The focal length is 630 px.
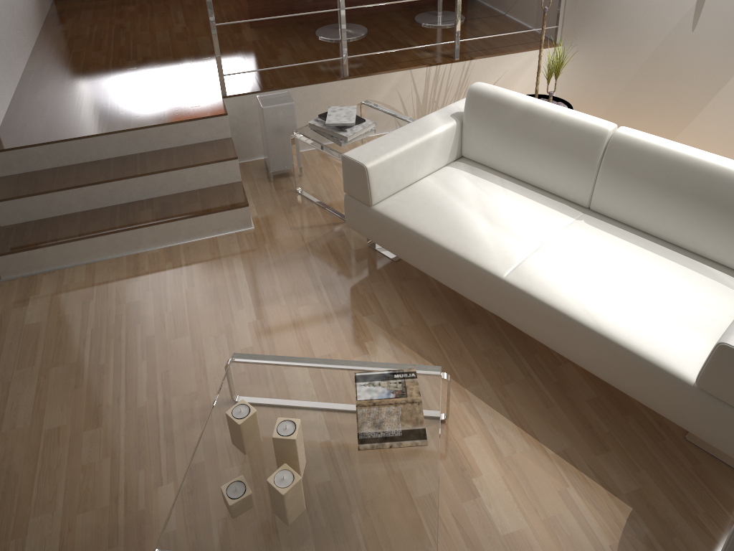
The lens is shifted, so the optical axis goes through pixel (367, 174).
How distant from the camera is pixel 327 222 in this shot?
3.33 metres

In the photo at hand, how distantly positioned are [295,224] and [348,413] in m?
1.47

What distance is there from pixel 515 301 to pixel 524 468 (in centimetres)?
55

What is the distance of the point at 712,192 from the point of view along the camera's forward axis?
7.44 ft

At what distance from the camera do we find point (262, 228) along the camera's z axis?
330cm

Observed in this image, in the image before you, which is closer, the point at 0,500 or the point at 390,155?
the point at 0,500

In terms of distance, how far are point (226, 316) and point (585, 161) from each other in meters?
1.67

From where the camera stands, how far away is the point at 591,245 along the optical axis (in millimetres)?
2423

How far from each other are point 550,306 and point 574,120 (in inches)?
33.7

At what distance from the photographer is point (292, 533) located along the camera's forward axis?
165cm

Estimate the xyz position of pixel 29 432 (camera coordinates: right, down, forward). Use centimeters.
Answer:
(-121, 92, 225)

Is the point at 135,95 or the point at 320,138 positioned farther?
the point at 135,95

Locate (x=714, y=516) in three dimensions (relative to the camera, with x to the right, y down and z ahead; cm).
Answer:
(105, 103, 190)

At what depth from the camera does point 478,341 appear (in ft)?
8.37

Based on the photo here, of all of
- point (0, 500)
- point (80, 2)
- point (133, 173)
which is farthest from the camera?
point (80, 2)

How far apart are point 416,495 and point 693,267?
1311 mm

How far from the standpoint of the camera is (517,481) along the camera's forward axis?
6.63 feet

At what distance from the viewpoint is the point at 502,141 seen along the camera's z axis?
287cm

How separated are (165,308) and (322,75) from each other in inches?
69.8

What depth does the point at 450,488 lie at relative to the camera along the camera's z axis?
201 cm

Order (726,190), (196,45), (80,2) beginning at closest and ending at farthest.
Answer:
(726,190)
(196,45)
(80,2)

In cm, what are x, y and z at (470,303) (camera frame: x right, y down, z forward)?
(45, 56, 275)

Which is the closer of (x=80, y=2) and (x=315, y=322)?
(x=315, y=322)
